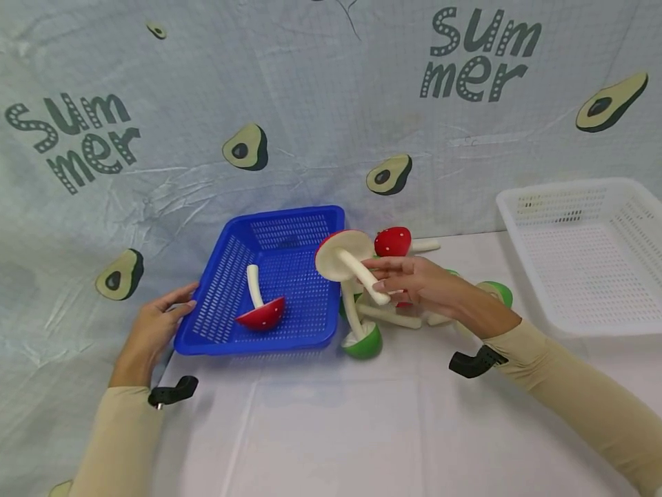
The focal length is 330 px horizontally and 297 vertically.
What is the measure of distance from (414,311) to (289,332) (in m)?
0.236

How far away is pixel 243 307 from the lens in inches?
27.21

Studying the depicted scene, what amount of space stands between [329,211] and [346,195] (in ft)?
0.170

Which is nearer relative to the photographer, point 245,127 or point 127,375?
point 127,375

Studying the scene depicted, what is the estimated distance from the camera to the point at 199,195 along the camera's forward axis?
0.684 metres

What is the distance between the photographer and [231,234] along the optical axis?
0.736 m

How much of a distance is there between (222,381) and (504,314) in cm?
48.6

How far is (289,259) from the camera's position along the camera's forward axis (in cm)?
76.4

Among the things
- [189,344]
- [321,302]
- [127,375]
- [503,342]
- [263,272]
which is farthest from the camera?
[263,272]

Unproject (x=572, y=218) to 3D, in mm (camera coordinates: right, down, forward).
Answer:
(501, -69, 630)

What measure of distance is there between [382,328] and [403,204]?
0.286 metres

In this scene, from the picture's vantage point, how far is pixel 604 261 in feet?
1.884

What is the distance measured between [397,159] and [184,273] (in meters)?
0.521

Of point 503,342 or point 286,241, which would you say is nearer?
point 503,342

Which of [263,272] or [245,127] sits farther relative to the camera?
[263,272]

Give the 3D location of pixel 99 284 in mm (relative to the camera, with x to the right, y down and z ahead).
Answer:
(-359, 63, 568)

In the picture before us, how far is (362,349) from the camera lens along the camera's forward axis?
0.544 metres

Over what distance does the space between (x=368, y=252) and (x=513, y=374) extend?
27.4 cm

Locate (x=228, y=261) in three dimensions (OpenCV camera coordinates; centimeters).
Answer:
(-20.6, 2.9, 70.7)

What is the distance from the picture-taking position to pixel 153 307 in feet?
1.827

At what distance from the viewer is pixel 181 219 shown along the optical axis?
70.1 cm

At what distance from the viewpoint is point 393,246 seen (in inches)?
25.28

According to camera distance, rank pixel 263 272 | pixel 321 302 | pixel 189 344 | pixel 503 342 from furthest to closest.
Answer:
pixel 263 272, pixel 321 302, pixel 189 344, pixel 503 342
